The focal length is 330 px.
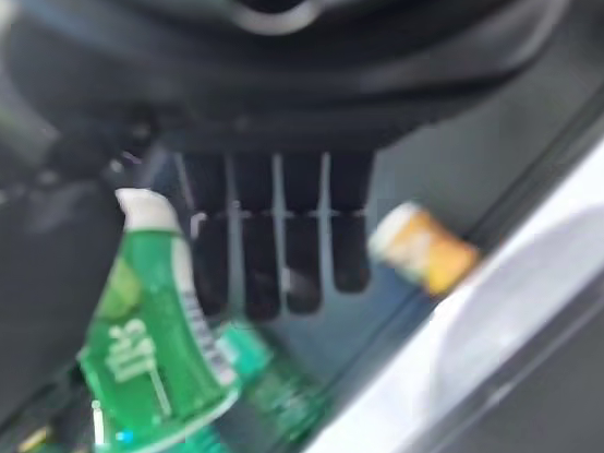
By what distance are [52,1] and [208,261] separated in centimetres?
8.5

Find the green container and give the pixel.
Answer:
(147, 374)

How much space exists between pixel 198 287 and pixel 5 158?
64 millimetres

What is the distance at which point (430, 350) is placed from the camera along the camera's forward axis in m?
0.16

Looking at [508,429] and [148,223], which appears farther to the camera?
[508,429]

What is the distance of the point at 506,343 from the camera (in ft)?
0.47

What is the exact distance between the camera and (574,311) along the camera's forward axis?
13.4 cm

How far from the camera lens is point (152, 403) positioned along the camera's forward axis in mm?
98

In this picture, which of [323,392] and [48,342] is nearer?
[48,342]

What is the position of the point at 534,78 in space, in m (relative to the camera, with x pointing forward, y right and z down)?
(0.337, 0.231, -0.148)

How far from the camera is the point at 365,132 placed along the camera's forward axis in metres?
0.07

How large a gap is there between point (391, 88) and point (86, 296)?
65 mm

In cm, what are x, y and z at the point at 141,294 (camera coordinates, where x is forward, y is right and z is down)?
(10.5, -5.2, 2.2)

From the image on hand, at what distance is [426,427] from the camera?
0.501 ft

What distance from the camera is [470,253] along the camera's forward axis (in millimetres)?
293

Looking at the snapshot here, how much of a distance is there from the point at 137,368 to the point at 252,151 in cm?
7.5

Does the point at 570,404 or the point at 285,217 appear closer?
the point at 285,217

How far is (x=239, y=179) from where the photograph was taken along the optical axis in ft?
0.34
